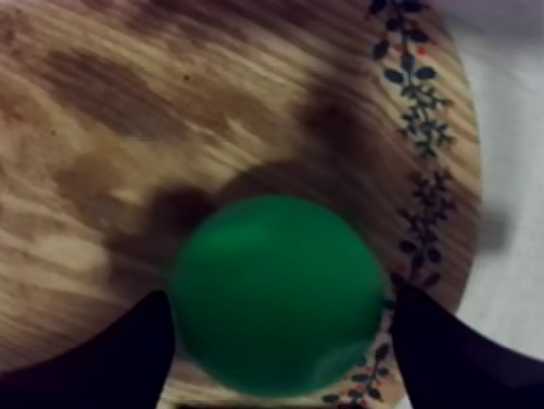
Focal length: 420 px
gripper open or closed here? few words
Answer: Open, fingers apart around an object
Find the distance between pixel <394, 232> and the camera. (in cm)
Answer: about 15.0 centimeters
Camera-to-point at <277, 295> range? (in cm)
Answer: about 10.9 centimeters
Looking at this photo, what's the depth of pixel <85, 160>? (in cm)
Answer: about 14.6 centimeters
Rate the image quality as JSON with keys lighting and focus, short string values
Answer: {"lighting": "dim and uneven", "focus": "soft, blurry"}
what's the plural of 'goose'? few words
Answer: It's 'geese'
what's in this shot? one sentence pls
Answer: A smooth, round green object sits between two dark gripper fingers, over a round wood-grain surface with a dark leafy border.
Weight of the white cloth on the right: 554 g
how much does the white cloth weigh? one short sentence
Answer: The white cloth weighs 554 g.
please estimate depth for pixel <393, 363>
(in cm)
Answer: about 16.2 centimeters
